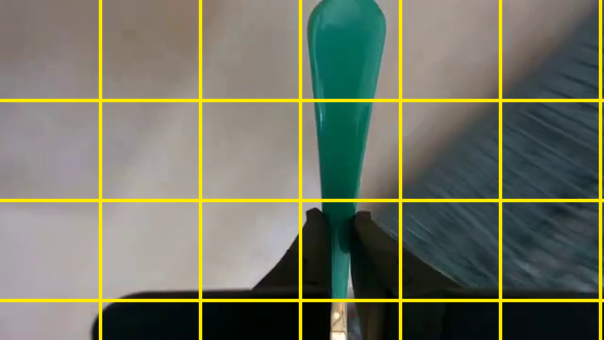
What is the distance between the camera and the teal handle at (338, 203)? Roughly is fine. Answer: 9 centimetres
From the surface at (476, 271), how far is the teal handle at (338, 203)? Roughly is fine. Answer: 13 centimetres
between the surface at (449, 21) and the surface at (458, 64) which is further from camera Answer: the surface at (458, 64)
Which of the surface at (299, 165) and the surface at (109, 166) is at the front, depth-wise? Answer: the surface at (109, 166)
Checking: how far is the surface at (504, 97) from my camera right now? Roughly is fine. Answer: 20 centimetres
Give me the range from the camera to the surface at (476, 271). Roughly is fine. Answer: 17 centimetres
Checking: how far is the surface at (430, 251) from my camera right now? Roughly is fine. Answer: 19 centimetres
